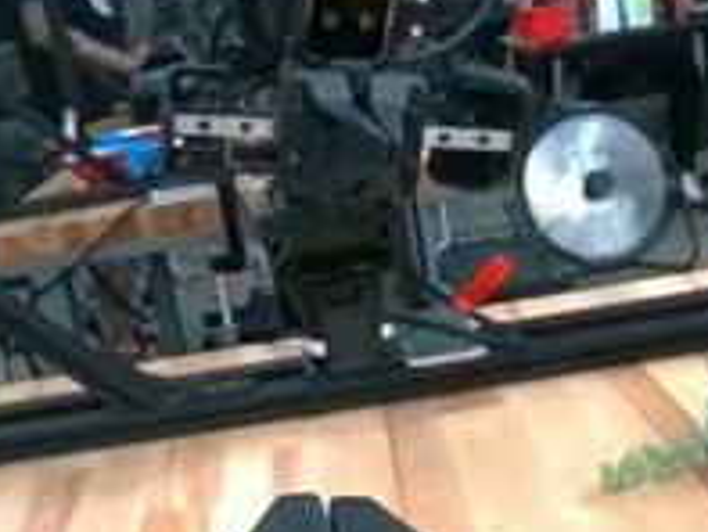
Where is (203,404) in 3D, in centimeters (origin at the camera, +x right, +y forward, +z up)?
(-10.0, 75.5, -9.1)

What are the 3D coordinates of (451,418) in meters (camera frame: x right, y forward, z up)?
(0.057, 0.711, -0.093)

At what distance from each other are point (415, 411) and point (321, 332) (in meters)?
0.083

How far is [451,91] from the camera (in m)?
0.616

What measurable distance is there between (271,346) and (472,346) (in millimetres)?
174

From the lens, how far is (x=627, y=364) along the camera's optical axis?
748 mm

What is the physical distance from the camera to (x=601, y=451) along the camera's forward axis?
0.630 metres

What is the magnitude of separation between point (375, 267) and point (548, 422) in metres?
0.151

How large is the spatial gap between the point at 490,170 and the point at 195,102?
15.7 cm

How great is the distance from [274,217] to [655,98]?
4.038 metres

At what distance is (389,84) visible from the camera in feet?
1.935

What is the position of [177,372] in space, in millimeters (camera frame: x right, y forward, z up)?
(-133, 868, -80)

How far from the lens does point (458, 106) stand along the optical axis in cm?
61.8

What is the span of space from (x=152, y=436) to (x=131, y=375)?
4.3 centimetres

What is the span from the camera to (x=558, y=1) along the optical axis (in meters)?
4.393

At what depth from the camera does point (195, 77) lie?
1.966 feet

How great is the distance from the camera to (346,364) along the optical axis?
76.6 centimetres

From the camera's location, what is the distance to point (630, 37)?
4346mm
